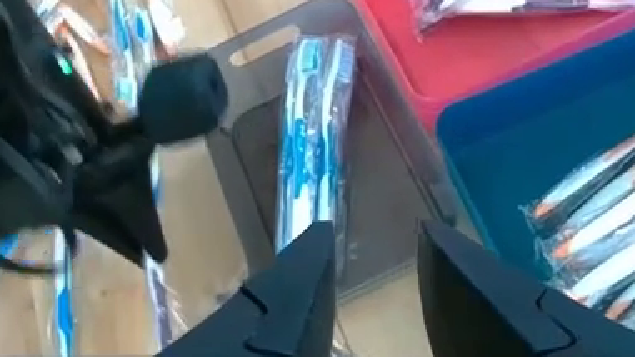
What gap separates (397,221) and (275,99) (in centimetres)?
14.6

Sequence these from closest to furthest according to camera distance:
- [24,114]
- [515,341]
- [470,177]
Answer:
[515,341]
[24,114]
[470,177]

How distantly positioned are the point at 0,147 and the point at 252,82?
21.8 centimetres

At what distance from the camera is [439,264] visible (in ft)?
0.290

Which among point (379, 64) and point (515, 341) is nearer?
point (515, 341)

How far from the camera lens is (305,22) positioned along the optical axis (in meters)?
0.396

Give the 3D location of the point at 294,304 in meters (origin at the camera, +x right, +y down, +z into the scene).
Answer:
(-0.003, 0.016, 0.072)

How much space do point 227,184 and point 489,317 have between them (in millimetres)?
381

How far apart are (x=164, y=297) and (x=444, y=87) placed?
0.268 m

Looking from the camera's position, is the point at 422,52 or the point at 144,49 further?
the point at 144,49

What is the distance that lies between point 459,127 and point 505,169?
0.163ft

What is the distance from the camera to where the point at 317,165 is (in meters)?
0.371

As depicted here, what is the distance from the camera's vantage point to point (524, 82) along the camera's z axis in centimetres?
35.1

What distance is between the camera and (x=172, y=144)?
0.310 metres

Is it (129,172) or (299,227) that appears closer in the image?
(129,172)

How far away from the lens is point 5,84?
0.852 ft

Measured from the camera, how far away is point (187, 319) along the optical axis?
409mm

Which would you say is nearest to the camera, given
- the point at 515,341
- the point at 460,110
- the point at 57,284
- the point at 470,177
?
the point at 515,341

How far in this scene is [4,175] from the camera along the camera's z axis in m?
0.248

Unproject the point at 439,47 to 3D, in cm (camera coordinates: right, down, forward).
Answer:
(9.9, -10.6, 43.4)

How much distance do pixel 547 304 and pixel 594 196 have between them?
1.074 feet

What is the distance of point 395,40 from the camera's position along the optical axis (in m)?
0.443

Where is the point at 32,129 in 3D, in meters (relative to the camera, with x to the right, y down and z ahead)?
(-0.135, -0.024, 0.260)
